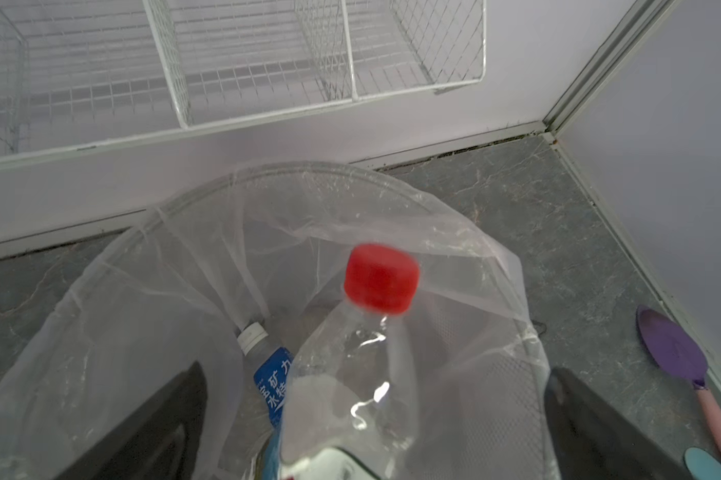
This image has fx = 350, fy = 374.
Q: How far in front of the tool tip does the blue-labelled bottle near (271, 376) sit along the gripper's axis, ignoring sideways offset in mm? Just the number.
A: 184
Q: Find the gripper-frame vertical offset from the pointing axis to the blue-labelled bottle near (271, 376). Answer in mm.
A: down: 231
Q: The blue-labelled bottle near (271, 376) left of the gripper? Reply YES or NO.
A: YES.
